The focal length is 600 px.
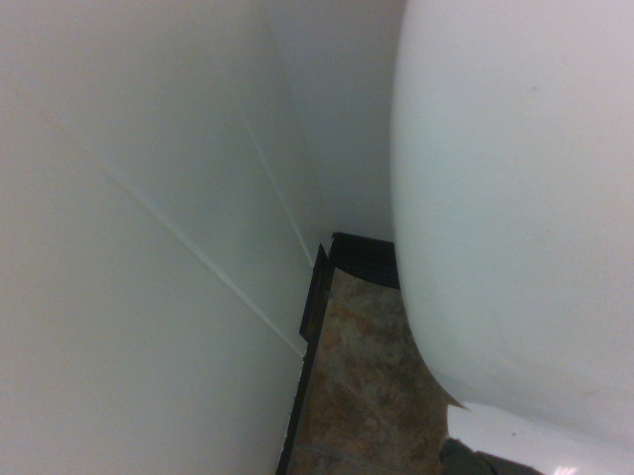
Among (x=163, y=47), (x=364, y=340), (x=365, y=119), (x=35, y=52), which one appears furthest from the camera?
(x=364, y=340)

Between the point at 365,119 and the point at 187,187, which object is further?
the point at 365,119

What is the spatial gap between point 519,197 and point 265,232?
0.367 meters

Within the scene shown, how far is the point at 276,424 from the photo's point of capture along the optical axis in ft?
2.269

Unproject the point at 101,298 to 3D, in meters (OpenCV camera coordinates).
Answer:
(-0.102, 0.032, 0.286)

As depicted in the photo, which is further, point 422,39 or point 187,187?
point 187,187

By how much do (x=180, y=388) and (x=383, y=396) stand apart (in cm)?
49.9

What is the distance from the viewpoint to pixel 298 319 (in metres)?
0.694

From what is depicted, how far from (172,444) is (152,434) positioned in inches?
1.54

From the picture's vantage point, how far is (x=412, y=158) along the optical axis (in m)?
0.170

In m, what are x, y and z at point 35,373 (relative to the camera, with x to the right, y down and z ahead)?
(-0.116, 0.058, 0.249)

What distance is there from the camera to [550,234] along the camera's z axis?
0.151m

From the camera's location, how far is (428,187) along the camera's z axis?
16.6cm

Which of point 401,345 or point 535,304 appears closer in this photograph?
point 535,304

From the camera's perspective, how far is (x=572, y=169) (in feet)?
0.496

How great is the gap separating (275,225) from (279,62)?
0.146 metres

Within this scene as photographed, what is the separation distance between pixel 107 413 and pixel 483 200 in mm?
240

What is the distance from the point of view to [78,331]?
0.273m

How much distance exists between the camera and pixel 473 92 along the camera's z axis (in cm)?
16.1

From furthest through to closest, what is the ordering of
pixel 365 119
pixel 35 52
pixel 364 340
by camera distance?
1. pixel 364 340
2. pixel 365 119
3. pixel 35 52

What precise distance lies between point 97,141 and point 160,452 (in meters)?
0.223

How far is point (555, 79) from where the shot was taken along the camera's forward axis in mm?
154

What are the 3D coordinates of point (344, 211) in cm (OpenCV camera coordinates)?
(3.0, -2.4, 69.2)
